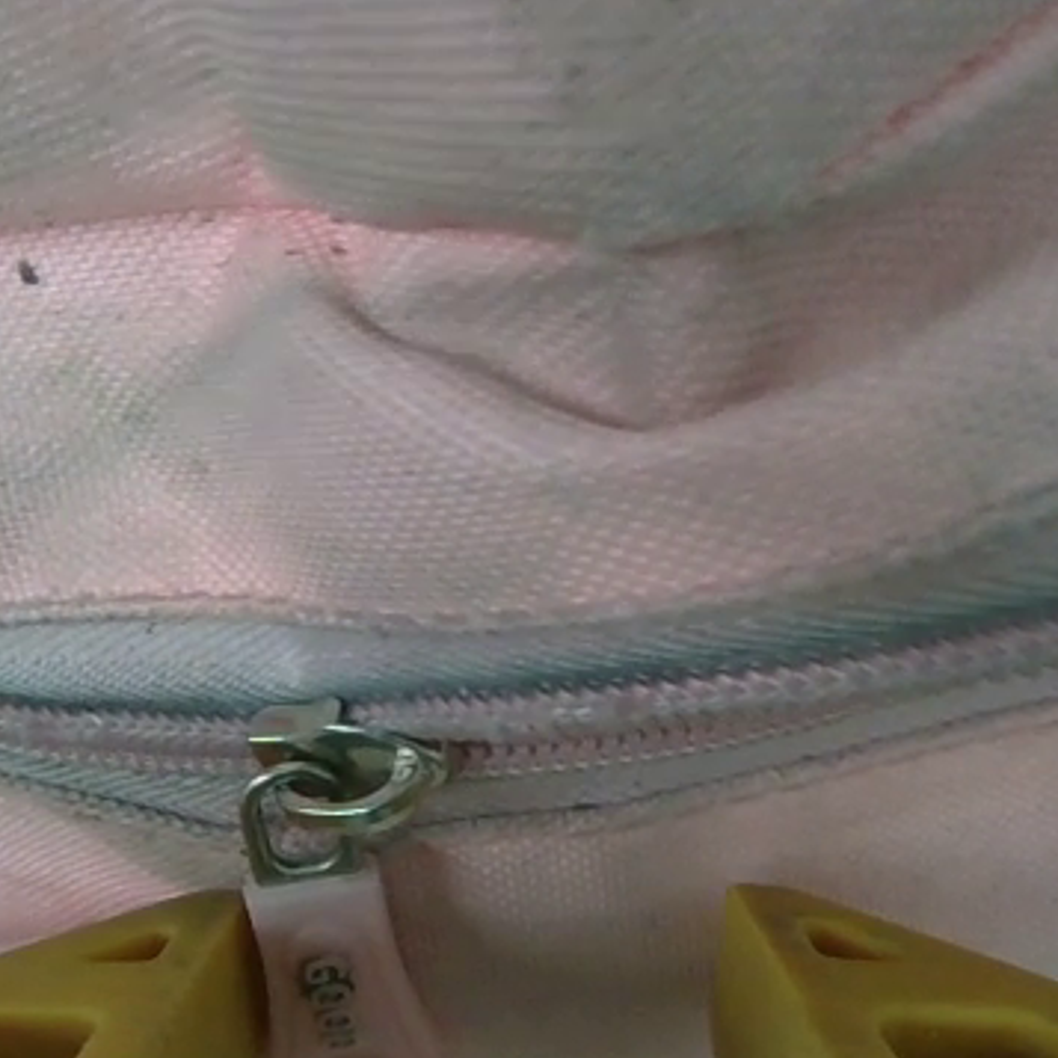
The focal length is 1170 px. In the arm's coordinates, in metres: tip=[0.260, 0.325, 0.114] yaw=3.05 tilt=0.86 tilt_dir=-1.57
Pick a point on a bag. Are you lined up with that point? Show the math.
Bag: at (757, 324)
Where the gripper would land if it went straight down: (490, 944)
Gap right in the image ≈ 0.020 m
Gap up in the image ≈ 0.030 m
Image right, in the arm's axes = (cos(yaw), sin(yaw)) = (cos(3.05), sin(3.05)) = (-0.996, 0.091)
Image up, in the arm's axes = (-sin(yaw), cos(yaw)) = (-0.091, -0.996)
Move = gap right · image right + gap up · image up = 0.020 · (-0.996, 0.091) + 0.030 · (-0.091, -0.996) = (-0.023, -0.028) m
Target = tip + move = (0.260, 0.325) + (-0.023, -0.028) = (0.237, 0.297) m
Distance to move = √((-0.023)² + (-0.028)²) = 0.036 m
Lined up (within 0.02 m)? 0.036 ≥ 0.02, so no
